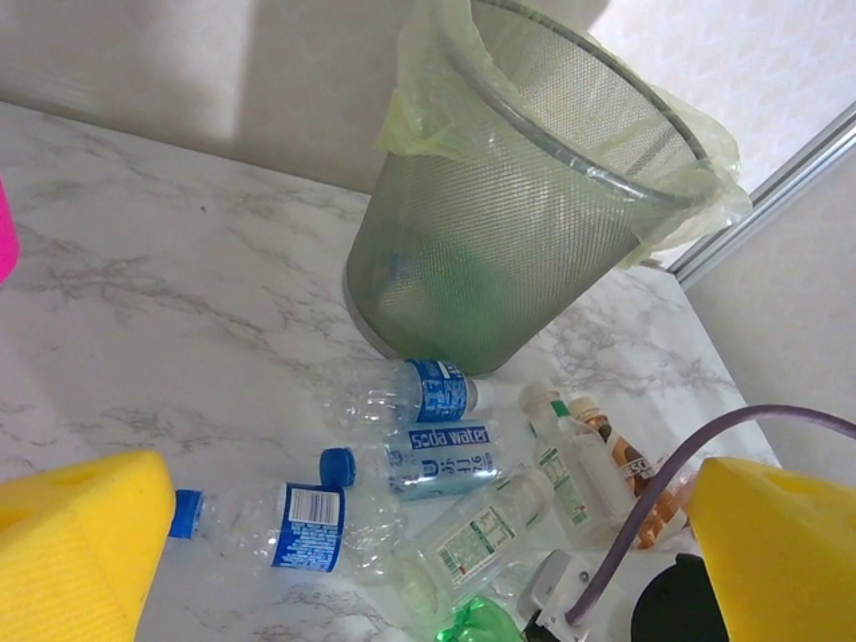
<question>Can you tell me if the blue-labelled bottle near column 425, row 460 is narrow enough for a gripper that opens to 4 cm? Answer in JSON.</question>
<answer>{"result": false}</answer>
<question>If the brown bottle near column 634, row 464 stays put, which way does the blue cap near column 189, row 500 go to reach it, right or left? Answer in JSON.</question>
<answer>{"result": "right"}</answer>
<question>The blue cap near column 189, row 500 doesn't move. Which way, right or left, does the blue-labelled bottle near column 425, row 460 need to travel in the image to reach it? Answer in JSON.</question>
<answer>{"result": "left"}</answer>
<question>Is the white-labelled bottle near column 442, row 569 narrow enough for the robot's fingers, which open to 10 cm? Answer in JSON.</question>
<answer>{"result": true}</answer>
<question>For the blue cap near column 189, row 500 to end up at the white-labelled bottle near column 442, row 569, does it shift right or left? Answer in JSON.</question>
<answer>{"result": "right"}</answer>
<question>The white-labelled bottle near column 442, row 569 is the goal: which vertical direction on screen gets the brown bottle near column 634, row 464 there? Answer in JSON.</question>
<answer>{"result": "down"}</answer>
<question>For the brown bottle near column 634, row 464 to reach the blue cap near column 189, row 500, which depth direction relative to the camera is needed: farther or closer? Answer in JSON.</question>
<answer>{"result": "closer"}</answer>
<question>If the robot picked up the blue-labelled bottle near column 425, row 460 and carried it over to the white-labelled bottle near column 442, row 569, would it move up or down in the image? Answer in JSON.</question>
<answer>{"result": "down"}</answer>
